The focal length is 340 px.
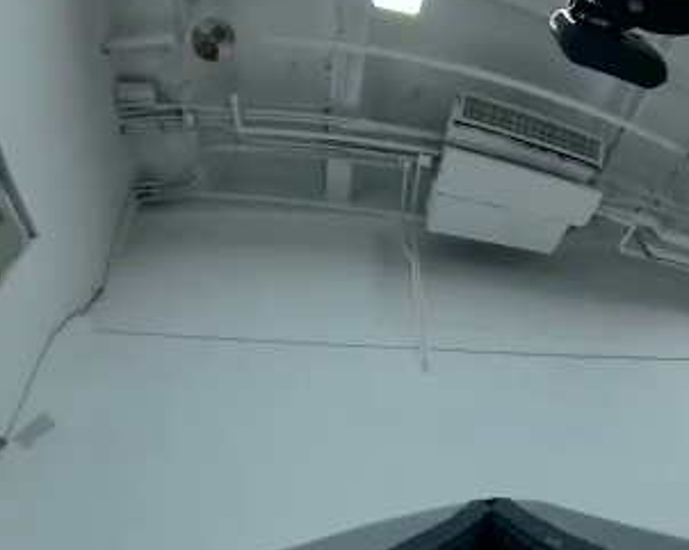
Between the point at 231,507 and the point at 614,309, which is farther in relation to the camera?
the point at 614,309

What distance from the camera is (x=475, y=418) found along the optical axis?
1326 mm

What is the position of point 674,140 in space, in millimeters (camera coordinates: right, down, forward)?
(2408, -1219, 1831)

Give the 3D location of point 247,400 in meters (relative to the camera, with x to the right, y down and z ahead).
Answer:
(-0.425, 0.505, 1.447)

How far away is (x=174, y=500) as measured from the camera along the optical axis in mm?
1145

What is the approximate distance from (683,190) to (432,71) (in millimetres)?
2478

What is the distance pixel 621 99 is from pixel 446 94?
1.155m

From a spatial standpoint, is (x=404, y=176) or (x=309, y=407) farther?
(x=404, y=176)

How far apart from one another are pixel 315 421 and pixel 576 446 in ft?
3.839

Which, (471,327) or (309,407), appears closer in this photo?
(309,407)

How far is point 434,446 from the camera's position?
4.106 ft

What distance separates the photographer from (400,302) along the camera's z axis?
6.037ft

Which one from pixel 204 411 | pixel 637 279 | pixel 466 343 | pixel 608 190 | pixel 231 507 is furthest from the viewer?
pixel 637 279

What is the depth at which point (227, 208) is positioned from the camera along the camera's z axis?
242.5 centimetres

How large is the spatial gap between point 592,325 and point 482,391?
953 millimetres

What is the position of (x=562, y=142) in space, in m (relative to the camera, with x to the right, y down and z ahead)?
(1.076, -0.753, 1.540)

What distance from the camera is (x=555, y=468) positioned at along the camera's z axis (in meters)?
1.110

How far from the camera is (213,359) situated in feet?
5.246

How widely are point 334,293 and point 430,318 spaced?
0.523 metres

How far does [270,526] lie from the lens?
1.072 metres

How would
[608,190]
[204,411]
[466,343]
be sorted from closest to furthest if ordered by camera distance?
[204,411] → [466,343] → [608,190]

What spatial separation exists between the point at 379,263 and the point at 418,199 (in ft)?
1.720

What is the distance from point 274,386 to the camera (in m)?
1.493
